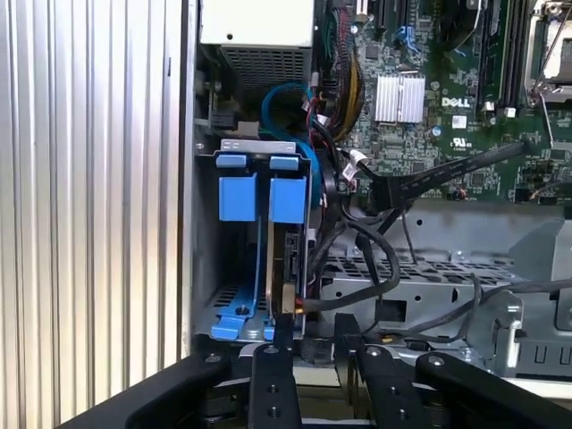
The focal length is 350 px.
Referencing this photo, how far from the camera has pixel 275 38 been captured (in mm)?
191

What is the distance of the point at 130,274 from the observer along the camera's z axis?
374 millimetres

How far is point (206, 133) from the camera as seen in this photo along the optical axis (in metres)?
0.22

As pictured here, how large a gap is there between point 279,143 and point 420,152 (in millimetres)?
186

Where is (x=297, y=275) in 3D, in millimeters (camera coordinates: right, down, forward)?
(6, 35, 218)

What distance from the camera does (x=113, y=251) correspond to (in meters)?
0.37

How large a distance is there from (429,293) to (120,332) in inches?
12.45

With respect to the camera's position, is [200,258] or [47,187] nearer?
[200,258]

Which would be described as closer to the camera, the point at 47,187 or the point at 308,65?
the point at 308,65

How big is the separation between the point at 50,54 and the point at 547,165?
498mm

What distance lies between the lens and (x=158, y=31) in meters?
0.35

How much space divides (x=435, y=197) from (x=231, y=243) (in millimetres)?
200

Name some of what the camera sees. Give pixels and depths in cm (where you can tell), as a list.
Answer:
- perforated grey cage [402, 278]
- loose plug [392, 189]: 14.9 cm
- orange-tipped plug [301, 307]: 21.3 cm

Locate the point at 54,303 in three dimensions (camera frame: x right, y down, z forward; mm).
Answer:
(-253, 93, 381)

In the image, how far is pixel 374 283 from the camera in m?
0.27

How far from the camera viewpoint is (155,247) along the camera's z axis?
14.61 inches

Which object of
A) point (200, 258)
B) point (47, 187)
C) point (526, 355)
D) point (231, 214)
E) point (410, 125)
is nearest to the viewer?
point (231, 214)

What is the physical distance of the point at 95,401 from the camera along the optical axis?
0.39 m
